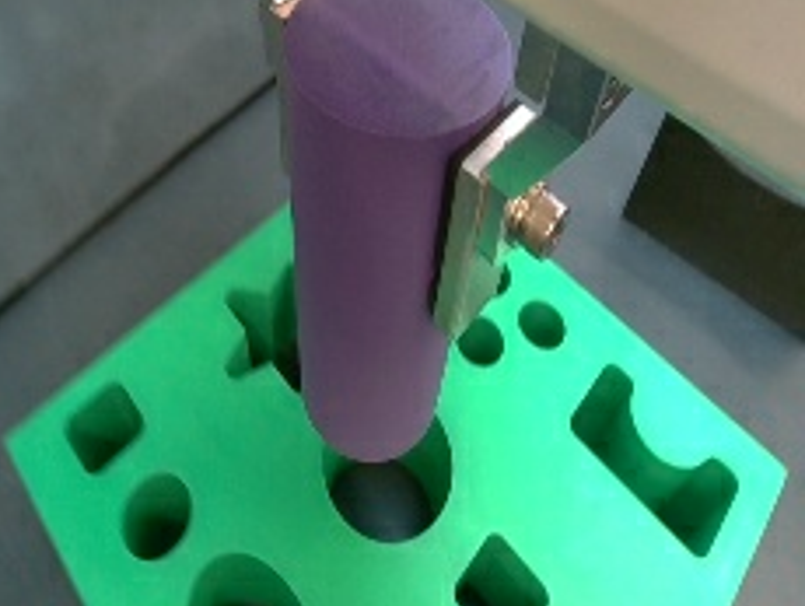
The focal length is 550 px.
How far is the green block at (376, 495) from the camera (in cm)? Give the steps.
Physical size ≈ 29.1 cm
Opposite edges: (33, 495), (775, 495)
Apparent size = 775 - 33 = 742 px
Distance from the camera = focal length · physical size / apparent size = 550 · 29.1 / 742 = 21.6 cm
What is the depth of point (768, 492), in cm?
21.7
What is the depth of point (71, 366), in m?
0.293
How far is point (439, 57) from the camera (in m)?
0.115
